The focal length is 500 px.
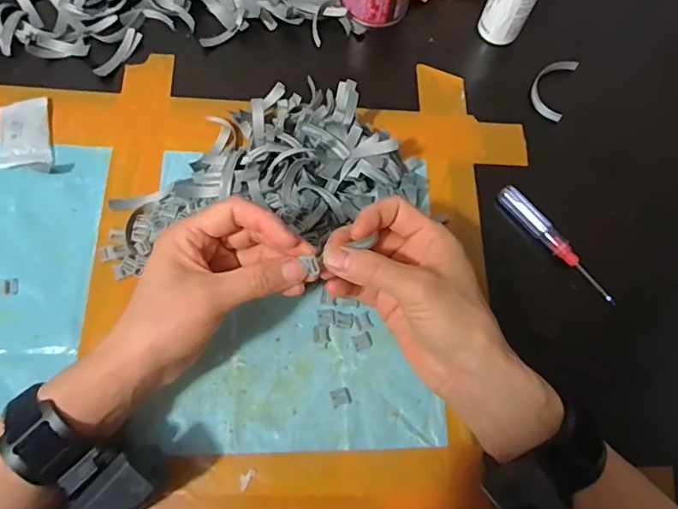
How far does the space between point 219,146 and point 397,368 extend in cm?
23.0

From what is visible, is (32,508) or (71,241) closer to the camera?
(32,508)

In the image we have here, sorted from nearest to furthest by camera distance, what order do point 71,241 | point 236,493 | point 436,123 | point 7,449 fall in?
1. point 7,449
2. point 236,493
3. point 71,241
4. point 436,123

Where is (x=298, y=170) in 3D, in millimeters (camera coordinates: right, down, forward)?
(-32, -66, 397)

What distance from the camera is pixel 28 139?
15.93 inches

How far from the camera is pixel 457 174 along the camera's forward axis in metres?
0.43

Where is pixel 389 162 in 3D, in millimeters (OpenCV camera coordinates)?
(40, -73, 399)

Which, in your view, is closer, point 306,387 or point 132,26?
point 306,387

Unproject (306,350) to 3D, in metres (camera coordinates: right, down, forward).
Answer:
(-0.024, 0.071, 0.369)

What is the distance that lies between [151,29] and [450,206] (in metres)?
0.32

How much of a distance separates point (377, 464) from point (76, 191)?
31.1 centimetres

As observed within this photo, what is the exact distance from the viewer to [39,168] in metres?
0.40

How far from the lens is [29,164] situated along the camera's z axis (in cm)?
39.8

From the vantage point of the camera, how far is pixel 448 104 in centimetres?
45.0

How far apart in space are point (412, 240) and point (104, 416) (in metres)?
0.21

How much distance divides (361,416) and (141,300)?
0.17 m

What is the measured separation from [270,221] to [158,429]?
0.17 m

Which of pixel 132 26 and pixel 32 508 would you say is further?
pixel 132 26

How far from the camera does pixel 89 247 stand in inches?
14.97

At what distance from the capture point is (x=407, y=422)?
1.170 feet

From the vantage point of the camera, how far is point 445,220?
412 mm

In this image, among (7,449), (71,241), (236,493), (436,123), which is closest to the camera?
(7,449)

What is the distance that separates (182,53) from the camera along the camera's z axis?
455 millimetres
